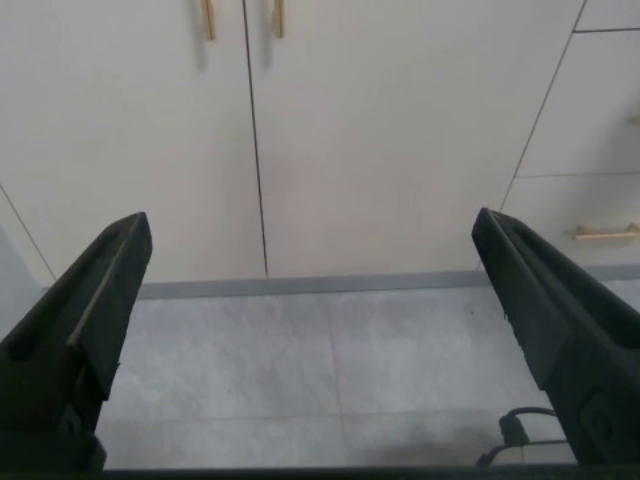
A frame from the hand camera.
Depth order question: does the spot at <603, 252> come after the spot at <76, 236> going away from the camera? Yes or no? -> Yes.
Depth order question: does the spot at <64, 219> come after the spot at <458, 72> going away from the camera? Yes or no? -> Yes.
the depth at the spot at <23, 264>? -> Around 75.7 cm.
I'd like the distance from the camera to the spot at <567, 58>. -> Around 60.2 cm.
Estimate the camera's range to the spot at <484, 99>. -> Around 63.1 cm.
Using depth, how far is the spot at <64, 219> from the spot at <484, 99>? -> Around 69.2 cm.
